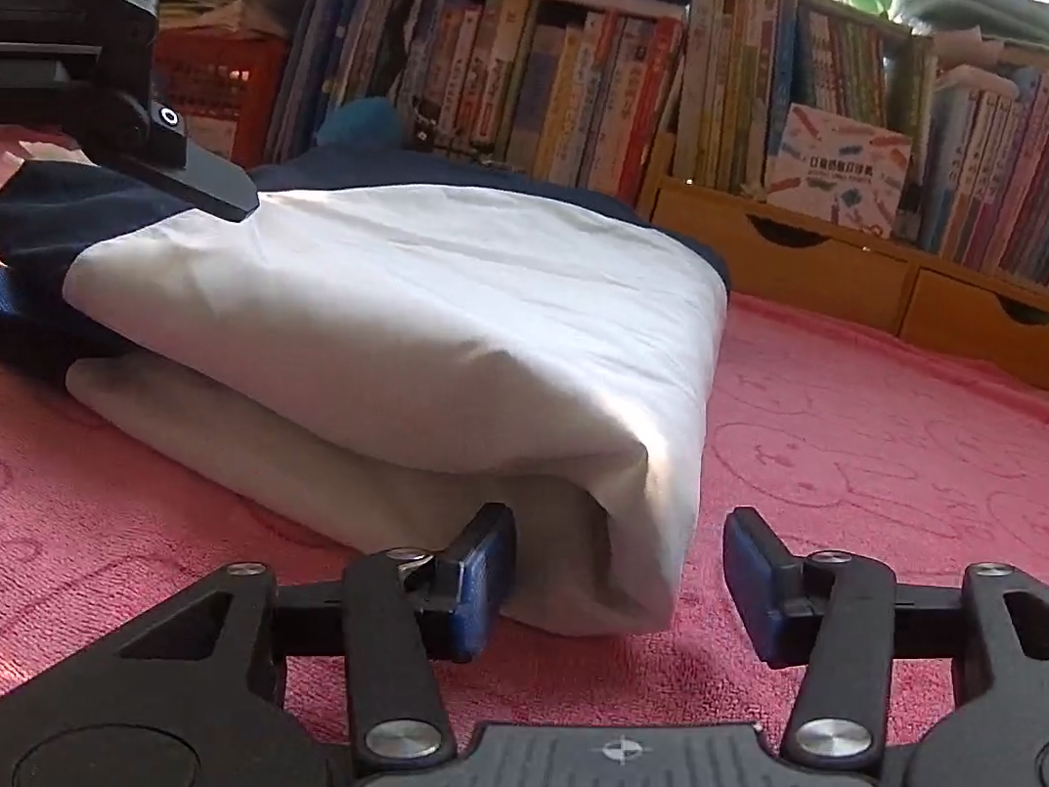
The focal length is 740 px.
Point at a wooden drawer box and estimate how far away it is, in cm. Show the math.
Location: (781, 263)
Endpoints: (767, 298), (790, 214)
Span in pixels = √((790 − 767)² + (298 − 214)²) = 87 px
Actual span ≈ 7.6 cm
Depth = focal length × actual span ÷ span in pixels = 740 × 7.6 ÷ 87 = 64.6 cm
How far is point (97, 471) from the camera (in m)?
0.148
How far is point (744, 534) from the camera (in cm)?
12.2
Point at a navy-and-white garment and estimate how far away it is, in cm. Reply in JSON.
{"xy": [412, 342], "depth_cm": 14.3}
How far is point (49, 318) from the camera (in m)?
0.165
